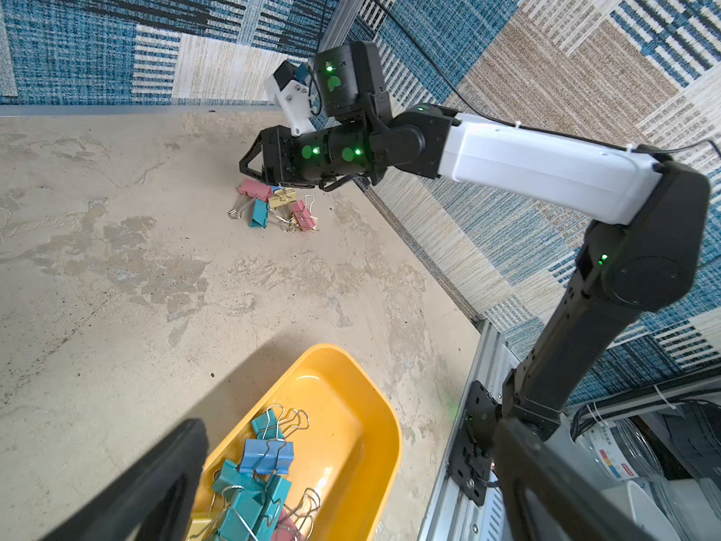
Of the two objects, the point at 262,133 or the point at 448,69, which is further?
the point at 448,69

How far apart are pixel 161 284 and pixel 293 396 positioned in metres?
0.21

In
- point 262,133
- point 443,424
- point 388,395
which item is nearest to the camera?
point 262,133

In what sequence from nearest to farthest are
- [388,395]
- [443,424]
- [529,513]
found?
[529,513], [388,395], [443,424]

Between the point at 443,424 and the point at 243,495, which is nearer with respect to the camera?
the point at 243,495

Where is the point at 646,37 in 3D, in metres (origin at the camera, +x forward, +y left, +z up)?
(0.450, -0.426, 0.324)

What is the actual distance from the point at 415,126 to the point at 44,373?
40.6 cm

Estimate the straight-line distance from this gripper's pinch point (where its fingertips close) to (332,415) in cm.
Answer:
33.7

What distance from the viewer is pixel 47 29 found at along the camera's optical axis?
0.35 m

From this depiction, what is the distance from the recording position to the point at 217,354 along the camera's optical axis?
35.9 centimetres

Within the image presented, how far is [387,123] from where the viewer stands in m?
0.33

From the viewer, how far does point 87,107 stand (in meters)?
0.43

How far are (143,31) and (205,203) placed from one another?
0.800 feet

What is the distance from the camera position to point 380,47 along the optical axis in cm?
65.2

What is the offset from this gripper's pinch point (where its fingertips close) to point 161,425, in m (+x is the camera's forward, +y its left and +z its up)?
(0.198, 0.193, -0.094)

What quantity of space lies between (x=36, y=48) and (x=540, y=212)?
2.672ft

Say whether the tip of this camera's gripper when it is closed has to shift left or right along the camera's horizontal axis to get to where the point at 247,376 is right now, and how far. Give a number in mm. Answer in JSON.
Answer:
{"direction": "left", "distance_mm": 135}

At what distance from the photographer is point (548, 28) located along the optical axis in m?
0.50

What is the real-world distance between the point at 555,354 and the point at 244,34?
70.9 cm

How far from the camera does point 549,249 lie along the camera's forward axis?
63.2 centimetres

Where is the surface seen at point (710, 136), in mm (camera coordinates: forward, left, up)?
(455, -519, 186)

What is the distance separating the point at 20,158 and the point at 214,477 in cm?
39.8

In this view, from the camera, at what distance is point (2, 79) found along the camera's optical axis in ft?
1.14

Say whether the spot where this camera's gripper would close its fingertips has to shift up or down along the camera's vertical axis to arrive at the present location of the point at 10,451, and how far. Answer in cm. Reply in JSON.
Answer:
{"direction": "down", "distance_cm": 8.4}

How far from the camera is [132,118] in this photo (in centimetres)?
45.6

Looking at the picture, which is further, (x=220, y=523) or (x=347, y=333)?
(x=347, y=333)

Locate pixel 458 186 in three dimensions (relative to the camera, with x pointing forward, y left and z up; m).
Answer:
(0.680, -0.220, 0.178)
